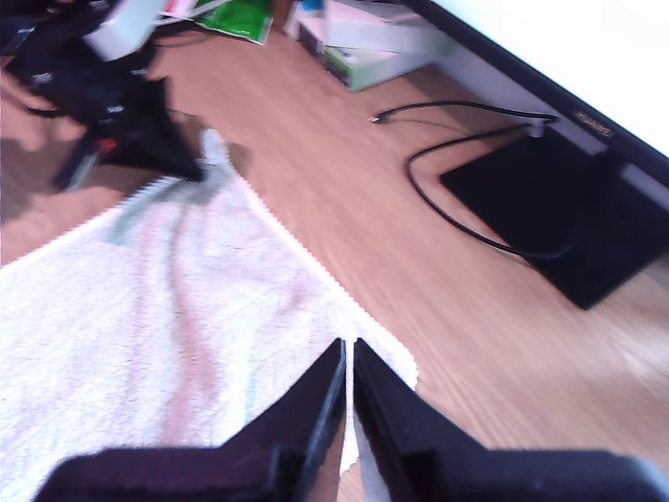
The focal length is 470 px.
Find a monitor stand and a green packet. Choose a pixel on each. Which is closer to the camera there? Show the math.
Monitor stand: at (541, 192), depth ≈ 46.1 cm
Green packet: at (237, 18), depth ≈ 59.5 cm
Depths: 46.1 < 59.5
Closer: monitor stand
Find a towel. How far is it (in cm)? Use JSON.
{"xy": [163, 321], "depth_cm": 33.2}
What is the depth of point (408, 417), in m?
0.088
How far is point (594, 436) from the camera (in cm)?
32.1
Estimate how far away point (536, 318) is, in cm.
37.7
